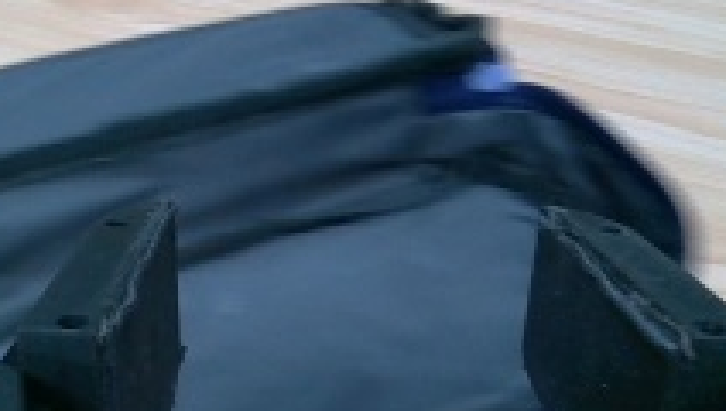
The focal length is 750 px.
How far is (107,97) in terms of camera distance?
0.23 m

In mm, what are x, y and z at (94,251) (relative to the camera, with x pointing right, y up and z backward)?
(-32, -6, -87)

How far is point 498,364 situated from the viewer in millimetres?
208

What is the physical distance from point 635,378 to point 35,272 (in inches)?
7.14

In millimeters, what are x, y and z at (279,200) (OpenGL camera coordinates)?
(-27, 1, -233)

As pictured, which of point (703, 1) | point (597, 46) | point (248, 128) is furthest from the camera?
point (703, 1)

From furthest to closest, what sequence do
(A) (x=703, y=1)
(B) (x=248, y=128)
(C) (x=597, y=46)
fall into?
1. (A) (x=703, y=1)
2. (C) (x=597, y=46)
3. (B) (x=248, y=128)

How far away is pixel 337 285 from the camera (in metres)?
0.22

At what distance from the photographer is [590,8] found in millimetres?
332

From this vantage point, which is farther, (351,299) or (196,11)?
(196,11)

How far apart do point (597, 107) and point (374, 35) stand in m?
0.09

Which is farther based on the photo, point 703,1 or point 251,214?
point 703,1

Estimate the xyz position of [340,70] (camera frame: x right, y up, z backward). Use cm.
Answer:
(-0.8, 4.2, -23.5)

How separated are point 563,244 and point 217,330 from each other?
132 millimetres

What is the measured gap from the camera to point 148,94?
23.0 centimetres

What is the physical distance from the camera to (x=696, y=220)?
25.1 centimetres

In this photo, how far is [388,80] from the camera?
0.24 metres

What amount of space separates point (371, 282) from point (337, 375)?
0.108 ft

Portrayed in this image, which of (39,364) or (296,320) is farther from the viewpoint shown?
(296,320)

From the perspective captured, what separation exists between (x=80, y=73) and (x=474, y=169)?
135mm

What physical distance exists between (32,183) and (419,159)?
4.74 inches

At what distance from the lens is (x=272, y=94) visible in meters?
0.23

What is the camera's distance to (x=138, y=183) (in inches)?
8.56
